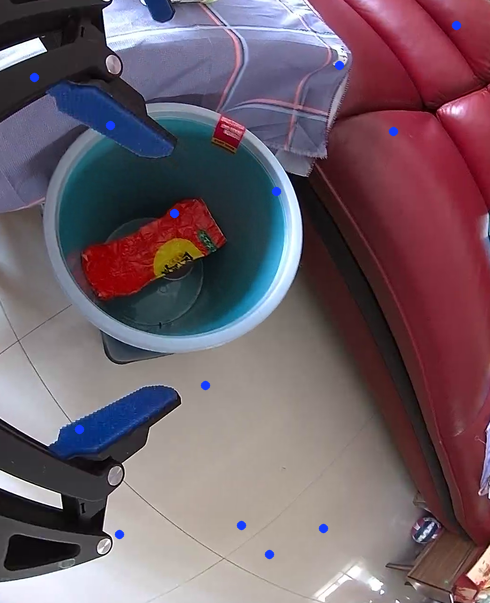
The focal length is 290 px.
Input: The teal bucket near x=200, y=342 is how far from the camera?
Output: Roughly 22.0cm.
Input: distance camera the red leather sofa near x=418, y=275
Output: Maybe 42.5cm.
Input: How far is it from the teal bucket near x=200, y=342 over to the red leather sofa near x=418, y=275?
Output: Around 38.9cm.
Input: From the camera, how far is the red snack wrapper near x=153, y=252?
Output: Roughly 35.5cm.
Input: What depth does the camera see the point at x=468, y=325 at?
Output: Estimated at 45.7cm.
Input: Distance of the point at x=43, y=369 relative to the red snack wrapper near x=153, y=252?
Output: That's roughly 40.3cm.
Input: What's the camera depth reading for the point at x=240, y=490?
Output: 64.5cm from the camera.
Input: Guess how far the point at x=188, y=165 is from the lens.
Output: The point at x=188, y=165 sits about 31.2cm away.
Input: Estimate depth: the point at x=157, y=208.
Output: Its depth is about 41.1cm.
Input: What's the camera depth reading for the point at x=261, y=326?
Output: 72.0cm, roughly.
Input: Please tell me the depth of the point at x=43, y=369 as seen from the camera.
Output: About 49.9cm from the camera.
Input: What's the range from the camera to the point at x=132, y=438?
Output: The camera is 8.2cm from the point at x=132, y=438.
